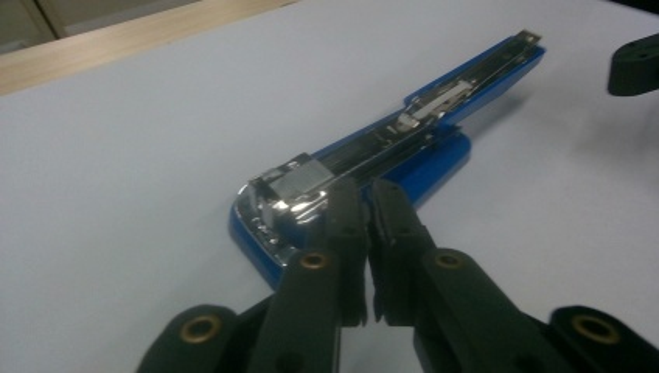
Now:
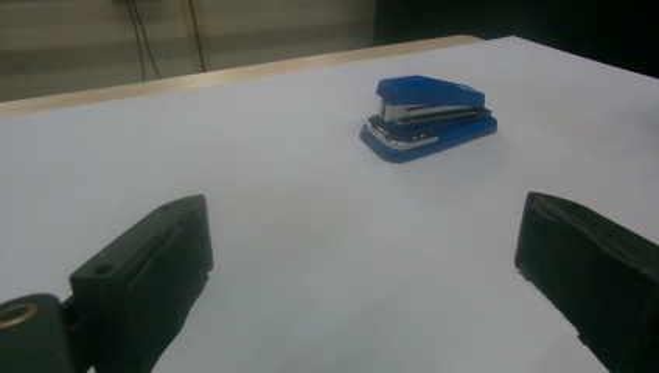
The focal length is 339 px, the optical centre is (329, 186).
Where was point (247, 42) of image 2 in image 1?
out of view
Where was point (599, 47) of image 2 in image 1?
out of view
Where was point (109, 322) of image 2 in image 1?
on the gripper
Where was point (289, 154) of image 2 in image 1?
[67, 331]
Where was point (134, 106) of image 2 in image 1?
out of view
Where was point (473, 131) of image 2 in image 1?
[437, 176]
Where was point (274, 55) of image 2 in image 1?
out of view
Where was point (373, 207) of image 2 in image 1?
out of view
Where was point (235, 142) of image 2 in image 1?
out of view
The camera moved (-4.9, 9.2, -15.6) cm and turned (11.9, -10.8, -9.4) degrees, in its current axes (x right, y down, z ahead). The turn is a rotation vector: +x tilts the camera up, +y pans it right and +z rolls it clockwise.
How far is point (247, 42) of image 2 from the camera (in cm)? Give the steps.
In image 1: out of view, so can't triangulate
Depth: about 147.2 cm
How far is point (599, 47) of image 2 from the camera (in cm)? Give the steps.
In image 1: out of view, so can't triangulate
Depth: about 73.8 cm
